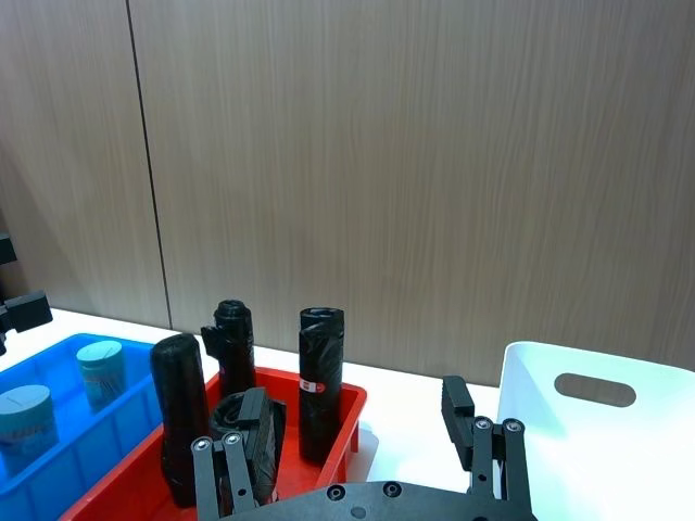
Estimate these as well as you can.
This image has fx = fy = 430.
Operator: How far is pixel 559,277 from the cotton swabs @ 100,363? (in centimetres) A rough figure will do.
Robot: 56 centimetres.
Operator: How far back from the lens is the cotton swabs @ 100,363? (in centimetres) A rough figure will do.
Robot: 50 centimetres.
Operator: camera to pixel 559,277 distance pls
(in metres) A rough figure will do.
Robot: 0.52 metres.
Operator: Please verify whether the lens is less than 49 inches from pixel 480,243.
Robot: Yes.
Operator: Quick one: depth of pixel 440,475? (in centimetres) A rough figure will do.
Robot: 45 centimetres.
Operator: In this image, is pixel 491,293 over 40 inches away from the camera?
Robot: No.
